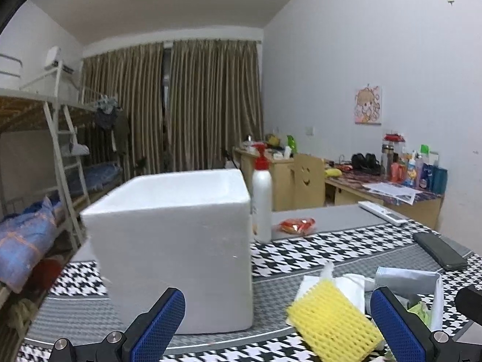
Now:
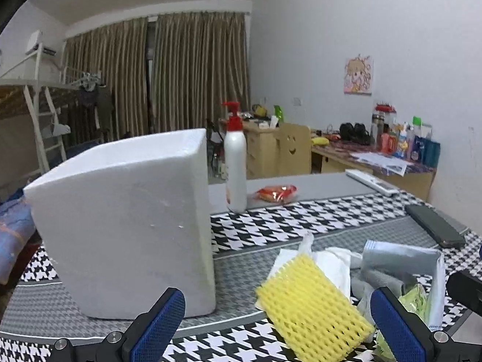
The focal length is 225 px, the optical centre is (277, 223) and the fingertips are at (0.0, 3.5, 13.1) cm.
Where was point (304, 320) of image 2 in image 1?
[328, 332]
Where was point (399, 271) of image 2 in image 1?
[406, 293]
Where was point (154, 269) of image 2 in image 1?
[201, 290]
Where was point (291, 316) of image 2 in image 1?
[318, 329]
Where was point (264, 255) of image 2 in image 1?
[290, 281]
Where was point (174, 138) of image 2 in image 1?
[213, 178]
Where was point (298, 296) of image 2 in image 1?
[322, 313]
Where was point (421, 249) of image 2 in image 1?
[424, 272]
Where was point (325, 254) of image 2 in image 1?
[342, 279]
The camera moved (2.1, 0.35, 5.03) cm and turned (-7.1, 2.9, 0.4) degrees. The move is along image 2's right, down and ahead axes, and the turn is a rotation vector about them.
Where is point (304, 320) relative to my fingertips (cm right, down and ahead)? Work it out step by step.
Match in image 1: (328, 332)
Lens distortion: too large to triangulate
Depth by eye ≈ 18.6 cm
Right of the camera ≈ 2.4 cm
Down from the camera ≈ 8.6 cm
Offset = (right, down, depth) − fingertips = (2.4, 8.6, 18.6) − (0.0, 3.5, 13.1) = (2.4, 5.1, 5.5) cm
Is that point where the fingertips would close? no
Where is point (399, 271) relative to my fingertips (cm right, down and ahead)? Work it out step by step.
Match in image 1: (406, 293)
Lens distortion: too large to triangulate
Depth by eye ≈ 22.0 cm
Right of the camera ≈ 13.6 cm
Down from the camera ≈ 5.4 cm
Offset = (right, down, depth) − fingertips = (13.6, 5.4, 22.0) − (0.0, 3.5, 13.1) = (13.6, 1.9, 8.9) cm
Is that point where the fingertips would close? no
